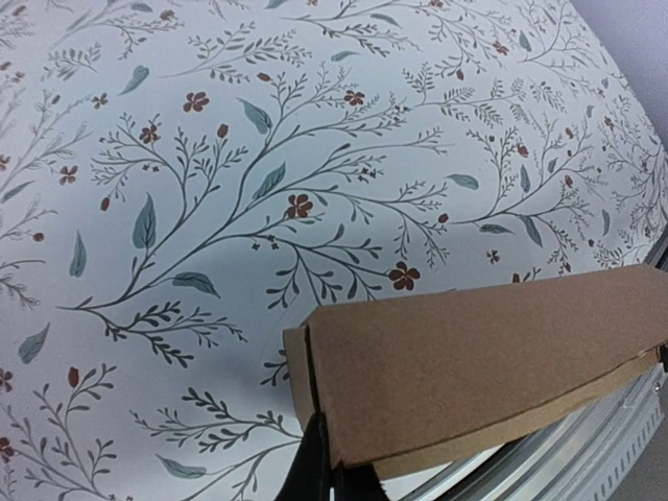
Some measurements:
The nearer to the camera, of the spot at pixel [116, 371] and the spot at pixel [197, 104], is the spot at pixel [116, 371].
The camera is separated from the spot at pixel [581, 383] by 7.7 centimeters.
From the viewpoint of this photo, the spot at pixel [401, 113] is 23.3 centimeters away.
